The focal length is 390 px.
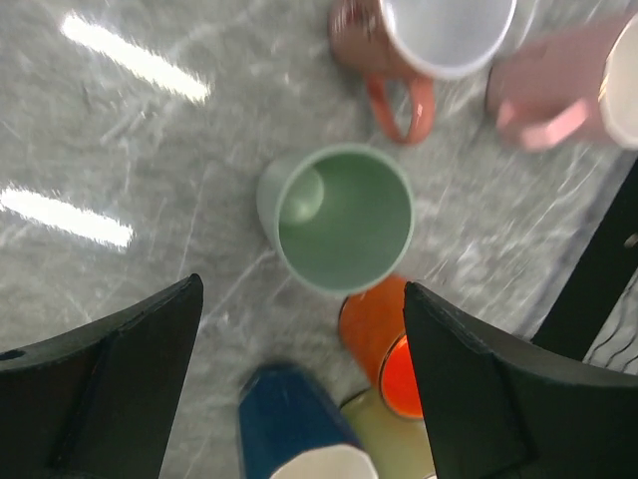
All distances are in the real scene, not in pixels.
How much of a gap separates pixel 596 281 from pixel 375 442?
0.854ft

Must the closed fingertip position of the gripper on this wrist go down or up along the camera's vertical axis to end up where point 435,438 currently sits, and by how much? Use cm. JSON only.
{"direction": "down", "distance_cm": 3.8}

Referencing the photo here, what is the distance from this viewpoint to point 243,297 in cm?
30.4

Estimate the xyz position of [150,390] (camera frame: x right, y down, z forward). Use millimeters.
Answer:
(-45, 40, 104)

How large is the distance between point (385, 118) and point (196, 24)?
13.5 centimetres

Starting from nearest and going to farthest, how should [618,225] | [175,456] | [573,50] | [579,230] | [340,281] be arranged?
[340,281] < [573,50] < [175,456] < [618,225] < [579,230]

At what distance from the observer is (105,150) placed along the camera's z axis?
246mm

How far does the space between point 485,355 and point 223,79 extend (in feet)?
0.792

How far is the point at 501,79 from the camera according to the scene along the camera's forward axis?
30.7 centimetres

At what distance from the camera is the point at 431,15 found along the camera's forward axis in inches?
9.58

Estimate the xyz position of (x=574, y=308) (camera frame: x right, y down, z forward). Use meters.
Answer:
(0.252, 0.065, 0.378)

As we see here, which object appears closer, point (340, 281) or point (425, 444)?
point (340, 281)

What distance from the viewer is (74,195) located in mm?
247

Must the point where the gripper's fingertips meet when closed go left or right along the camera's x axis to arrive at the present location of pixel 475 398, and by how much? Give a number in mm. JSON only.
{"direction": "right", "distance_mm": 39}

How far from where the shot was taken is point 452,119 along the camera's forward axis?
323 mm

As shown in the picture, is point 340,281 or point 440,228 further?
point 440,228

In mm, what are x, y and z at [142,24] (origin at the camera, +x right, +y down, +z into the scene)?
(-107, -132, 234)

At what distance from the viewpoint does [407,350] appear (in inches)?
10.30

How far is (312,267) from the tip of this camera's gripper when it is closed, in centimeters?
7.4

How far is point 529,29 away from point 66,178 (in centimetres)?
37.4

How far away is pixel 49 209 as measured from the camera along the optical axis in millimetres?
244

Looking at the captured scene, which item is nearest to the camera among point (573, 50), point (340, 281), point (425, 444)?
point (340, 281)

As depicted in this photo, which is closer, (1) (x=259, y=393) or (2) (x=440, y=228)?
(1) (x=259, y=393)

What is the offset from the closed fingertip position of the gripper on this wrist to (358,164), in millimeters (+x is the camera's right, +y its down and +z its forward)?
(29, -62, 73)

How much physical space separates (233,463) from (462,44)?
367mm

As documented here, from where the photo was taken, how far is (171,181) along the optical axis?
26.4cm

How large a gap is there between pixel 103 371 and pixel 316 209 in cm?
23.4
